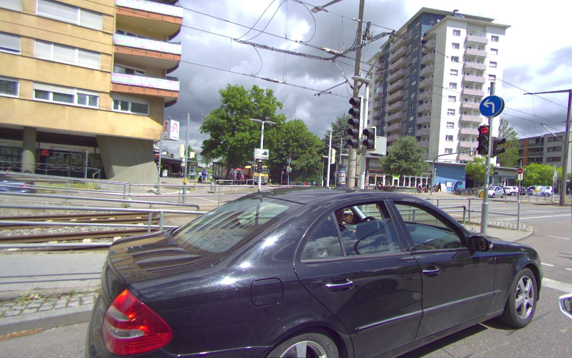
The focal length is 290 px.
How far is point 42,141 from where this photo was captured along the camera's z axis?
2334cm

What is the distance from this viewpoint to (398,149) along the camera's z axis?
4959 centimetres

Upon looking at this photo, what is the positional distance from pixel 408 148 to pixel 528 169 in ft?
94.7

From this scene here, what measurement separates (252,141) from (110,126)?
13360 mm

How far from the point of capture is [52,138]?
2357 cm

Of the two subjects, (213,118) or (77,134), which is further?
(213,118)

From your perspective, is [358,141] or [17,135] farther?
[17,135]

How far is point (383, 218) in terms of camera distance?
3.77 m

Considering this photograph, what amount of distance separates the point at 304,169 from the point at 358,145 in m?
52.0

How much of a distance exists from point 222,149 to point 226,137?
1357 millimetres

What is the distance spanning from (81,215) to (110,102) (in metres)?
15.3

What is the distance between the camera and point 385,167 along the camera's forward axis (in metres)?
50.9

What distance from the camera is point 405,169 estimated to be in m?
49.3

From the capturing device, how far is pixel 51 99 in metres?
20.6

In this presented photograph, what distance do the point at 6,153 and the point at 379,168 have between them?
54057 millimetres

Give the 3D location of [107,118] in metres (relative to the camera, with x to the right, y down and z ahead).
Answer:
(-13.58, -4.52, 22.09)

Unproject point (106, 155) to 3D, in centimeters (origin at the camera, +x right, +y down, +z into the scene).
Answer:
(-1446, -198, 2339)

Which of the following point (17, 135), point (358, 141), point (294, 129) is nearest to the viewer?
point (358, 141)

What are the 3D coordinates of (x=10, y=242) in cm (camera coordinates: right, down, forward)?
(-610, 129, 645)

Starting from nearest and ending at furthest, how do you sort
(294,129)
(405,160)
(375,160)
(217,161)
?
1. (217,161)
2. (405,160)
3. (375,160)
4. (294,129)

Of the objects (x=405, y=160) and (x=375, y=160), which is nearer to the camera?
(x=405, y=160)

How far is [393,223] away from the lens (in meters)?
3.69

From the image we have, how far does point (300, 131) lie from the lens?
209ft
